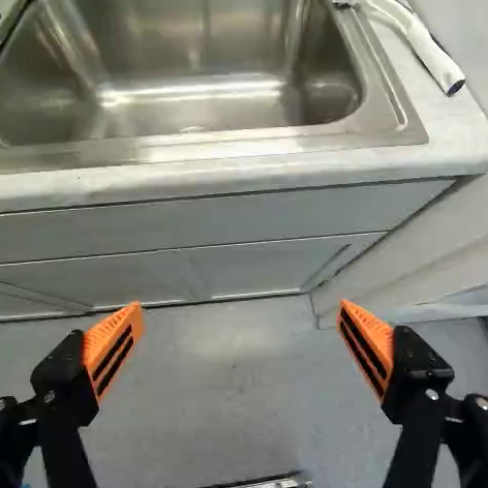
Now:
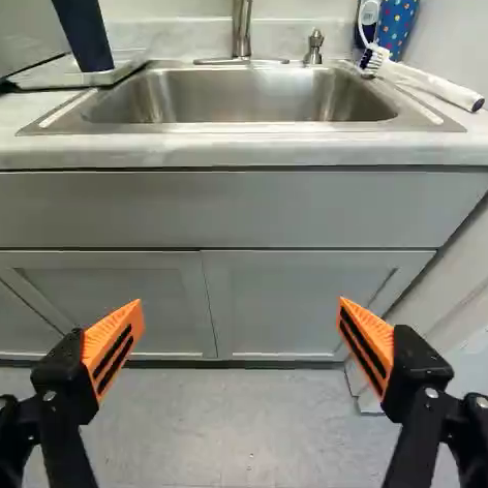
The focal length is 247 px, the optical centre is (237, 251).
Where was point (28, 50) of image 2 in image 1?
out of view
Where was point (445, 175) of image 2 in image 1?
[396, 186]
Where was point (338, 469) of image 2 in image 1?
[299, 369]
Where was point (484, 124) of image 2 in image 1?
[454, 119]
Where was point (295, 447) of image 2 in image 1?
[266, 357]
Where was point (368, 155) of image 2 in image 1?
[314, 179]
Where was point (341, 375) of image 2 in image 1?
[306, 301]
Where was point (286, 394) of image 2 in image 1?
[260, 319]
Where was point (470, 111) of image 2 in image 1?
[446, 92]
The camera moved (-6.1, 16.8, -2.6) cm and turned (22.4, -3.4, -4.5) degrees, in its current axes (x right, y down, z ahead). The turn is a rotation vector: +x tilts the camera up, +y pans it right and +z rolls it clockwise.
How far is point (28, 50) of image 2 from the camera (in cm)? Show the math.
Match in image 1: out of view, so can't triangulate
Depth by eye ~ 50.5 cm
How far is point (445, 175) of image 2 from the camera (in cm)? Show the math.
Match in image 1: (396, 186)
Lens distortion: small
With the camera's turn undone = (396, 186) rotated by (-22.4, 3.4, 4.5) degrees = (416, 297)
Parallax in y = 297 - 175 = 122 px
Pixels from centre = 297 - 251 = 46 px
Depth = (focal length * move down - pixels from centre * move ahead) / parallax = (247 * 16.8 - 46 * (-2.6)) / 122 = (4149.6 - (-119.6)) / 122 = 4269.2 / 122 = 35.0 cm
